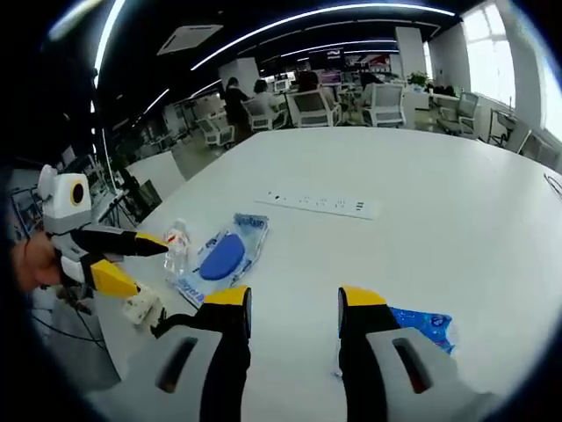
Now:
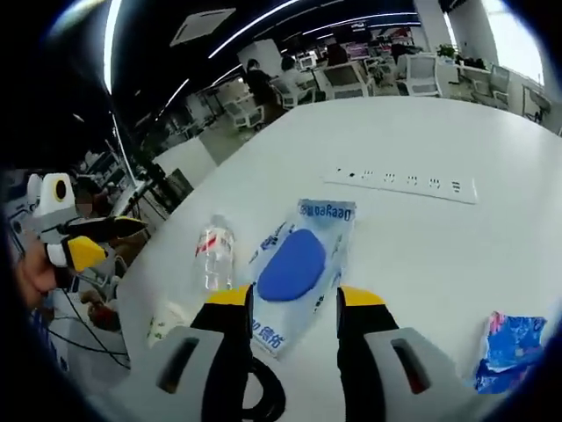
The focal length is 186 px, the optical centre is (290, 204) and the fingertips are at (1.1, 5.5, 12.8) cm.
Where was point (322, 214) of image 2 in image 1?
[246, 224]
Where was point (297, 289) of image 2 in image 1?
[223, 272]
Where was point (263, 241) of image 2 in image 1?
[207, 241]
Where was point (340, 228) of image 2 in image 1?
[255, 233]
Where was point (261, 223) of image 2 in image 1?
[208, 228]
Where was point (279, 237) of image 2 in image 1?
[218, 239]
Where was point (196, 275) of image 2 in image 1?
[158, 260]
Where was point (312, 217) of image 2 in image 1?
[240, 226]
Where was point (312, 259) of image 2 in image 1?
[235, 254]
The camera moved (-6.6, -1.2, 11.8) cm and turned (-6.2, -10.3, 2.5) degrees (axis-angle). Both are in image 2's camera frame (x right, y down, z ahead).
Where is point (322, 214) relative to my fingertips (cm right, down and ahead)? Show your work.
Same point in image 1: (246, 224)
Lens distortion: small
With the camera's turn undone = (246, 224) rotated by (6.2, 10.3, -2.5) degrees = (281, 205)
Shift in x = 281 - 322 = -41 px
Pixels from centre = 281 - 290 = -9 px
Depth = (focal length * move right - pixels from centre * move ahead) / shift = (186 * (-6.6) - (-9) * 11.8) / (-41) = (-1227.6 - (-106.2)) / (-41) = -1121.4 / (-41) = 27.4 cm
Right of the camera = (x - centre x) * depth / focal length = (322 - 290) * 27.4 / 186 = 4.7 cm
Down from the camera = (y - centre y) * depth / focal length = (214 - 204) * 27.4 / 186 = 1.5 cm
Offset = (right, down, depth) - fingertips = (4.7, 1.5, 27.4) - (1.1, 5.5, 12.8) = (3.6, -4.0, 14.6) cm
Would the fingertips close on that exact spot? no
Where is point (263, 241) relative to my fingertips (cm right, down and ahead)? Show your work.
Same point in image 1: (207, 241)
Lens distortion: too large to triangulate
Estimated depth ~ 28.5 cm
Right of the camera = (x - centre x) * depth / focal length = (263 - 290) * 28.5 / 186 = -4.1 cm
Down from the camera = (y - centre y) * depth / focal length = (241 - 204) * 28.5 / 186 = 5.7 cm
Offset = (right, down, depth) - fingertips = (-4.1, 5.7, 28.5) - (1.1, 5.5, 12.8) = (-5.2, 0.2, 15.7) cm
Would the fingertips close on that exact spot? no
